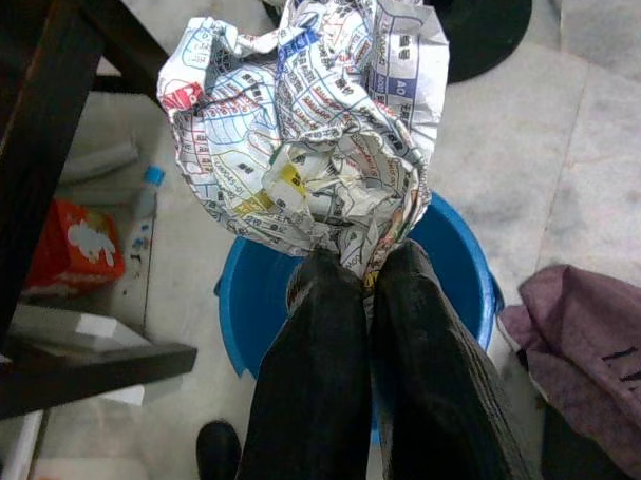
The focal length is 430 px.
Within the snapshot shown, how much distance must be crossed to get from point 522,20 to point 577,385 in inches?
21.49

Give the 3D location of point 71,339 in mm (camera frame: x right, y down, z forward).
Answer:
(-337, 134, 585)

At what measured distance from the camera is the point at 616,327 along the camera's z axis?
0.474 metres

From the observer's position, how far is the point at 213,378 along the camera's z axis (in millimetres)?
677

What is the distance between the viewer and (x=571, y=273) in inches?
23.04

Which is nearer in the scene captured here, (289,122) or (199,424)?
(289,122)

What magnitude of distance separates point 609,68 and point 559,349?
0.445 m

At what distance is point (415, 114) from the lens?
0.092 m

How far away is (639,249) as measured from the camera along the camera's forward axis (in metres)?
0.605

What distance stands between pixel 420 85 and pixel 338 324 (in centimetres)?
5.6

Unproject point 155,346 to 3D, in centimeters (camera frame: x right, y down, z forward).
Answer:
(-24.7, 16.0, 64.8)

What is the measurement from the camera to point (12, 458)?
0.662 meters

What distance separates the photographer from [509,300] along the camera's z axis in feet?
2.047

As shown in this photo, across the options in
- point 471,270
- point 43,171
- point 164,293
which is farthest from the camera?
point 164,293

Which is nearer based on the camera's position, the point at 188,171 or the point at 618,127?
the point at 188,171

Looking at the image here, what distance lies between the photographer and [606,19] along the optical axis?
2.179ft

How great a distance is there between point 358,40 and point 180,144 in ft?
0.158
